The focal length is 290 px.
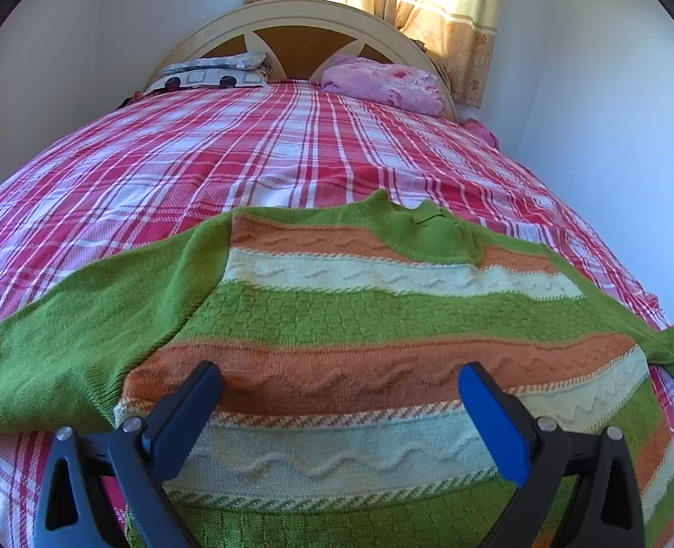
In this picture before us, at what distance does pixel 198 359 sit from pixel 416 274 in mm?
152

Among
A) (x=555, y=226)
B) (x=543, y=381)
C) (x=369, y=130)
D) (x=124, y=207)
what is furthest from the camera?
(x=369, y=130)

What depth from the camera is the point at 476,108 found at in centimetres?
143.8

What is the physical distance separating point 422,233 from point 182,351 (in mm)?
206

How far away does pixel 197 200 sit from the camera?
0.23 m

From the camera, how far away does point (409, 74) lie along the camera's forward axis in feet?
3.50

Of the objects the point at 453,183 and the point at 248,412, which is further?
the point at 453,183

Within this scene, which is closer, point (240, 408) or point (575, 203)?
point (240, 408)

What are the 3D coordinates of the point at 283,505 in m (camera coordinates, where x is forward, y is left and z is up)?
(0.076, 0.019, -0.083)

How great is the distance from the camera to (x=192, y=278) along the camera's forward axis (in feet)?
0.49

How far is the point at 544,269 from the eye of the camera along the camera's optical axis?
24.9cm

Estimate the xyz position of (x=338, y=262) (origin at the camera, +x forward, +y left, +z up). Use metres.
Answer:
(0.193, -0.001, 0.008)

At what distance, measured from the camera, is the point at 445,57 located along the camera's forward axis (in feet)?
4.07

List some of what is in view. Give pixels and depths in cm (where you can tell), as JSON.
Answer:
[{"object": "cream headboard", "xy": [300, 17]}, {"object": "red plaid bedspread", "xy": [254, 152], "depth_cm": 34.6}, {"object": "small knitted sweater", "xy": [347, 309], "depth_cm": 15.3}]

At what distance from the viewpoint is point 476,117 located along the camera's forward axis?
1.48 meters

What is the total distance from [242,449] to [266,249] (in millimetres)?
137

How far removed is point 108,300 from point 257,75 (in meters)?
1.37

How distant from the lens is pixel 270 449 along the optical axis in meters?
0.09
